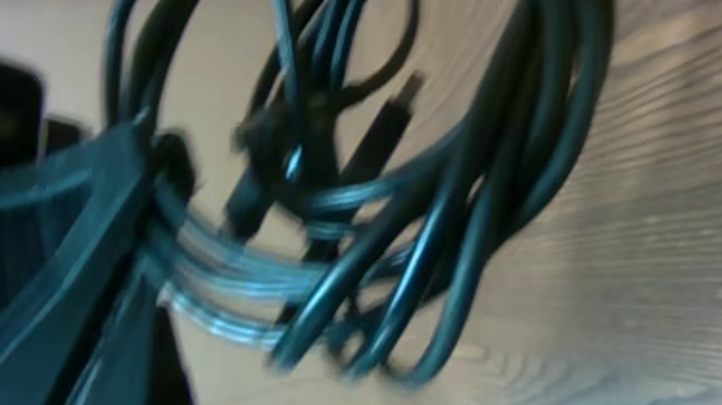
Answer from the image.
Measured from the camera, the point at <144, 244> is 14 cm away.
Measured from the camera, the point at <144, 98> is 15 cm away.
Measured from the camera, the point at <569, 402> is 39 cm away.
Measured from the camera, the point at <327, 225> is 14 cm away.
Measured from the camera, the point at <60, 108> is 90 cm away.
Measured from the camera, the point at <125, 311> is 15 cm away.
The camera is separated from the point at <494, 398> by 50 cm.
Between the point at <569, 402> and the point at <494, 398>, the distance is 12 cm.
